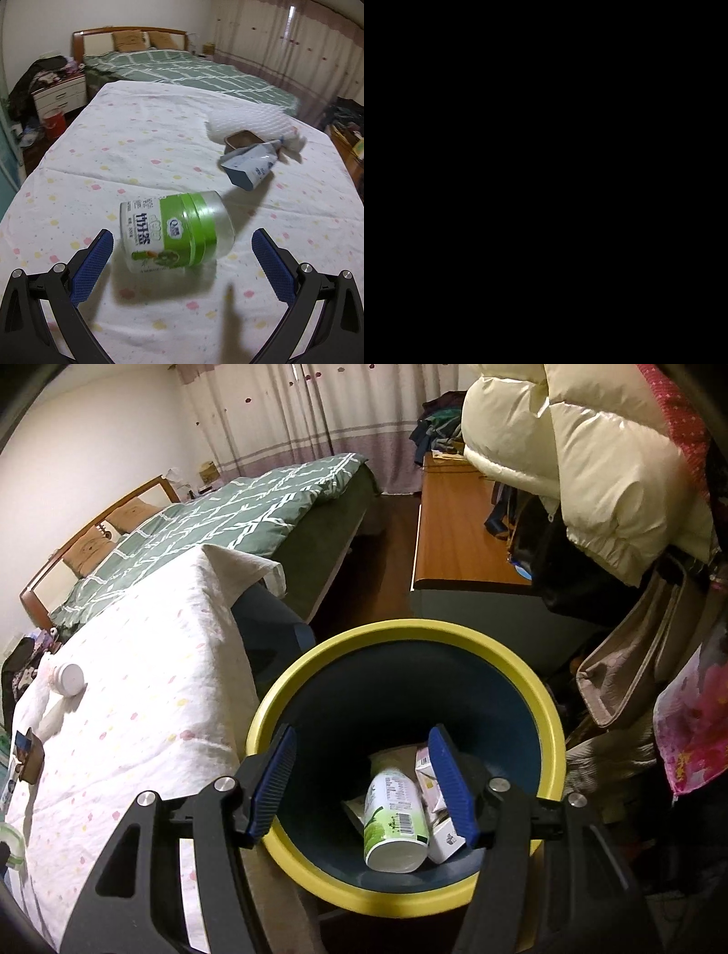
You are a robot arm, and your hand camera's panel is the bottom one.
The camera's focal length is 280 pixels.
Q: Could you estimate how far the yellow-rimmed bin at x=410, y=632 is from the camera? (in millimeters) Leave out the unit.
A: 243
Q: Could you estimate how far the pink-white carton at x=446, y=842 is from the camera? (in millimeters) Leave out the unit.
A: 208
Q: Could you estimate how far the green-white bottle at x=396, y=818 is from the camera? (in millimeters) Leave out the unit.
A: 200
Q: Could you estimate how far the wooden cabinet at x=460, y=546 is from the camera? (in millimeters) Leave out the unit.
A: 550
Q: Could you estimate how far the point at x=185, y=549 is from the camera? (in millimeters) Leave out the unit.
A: 958
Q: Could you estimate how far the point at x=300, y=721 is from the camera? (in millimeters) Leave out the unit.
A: 238
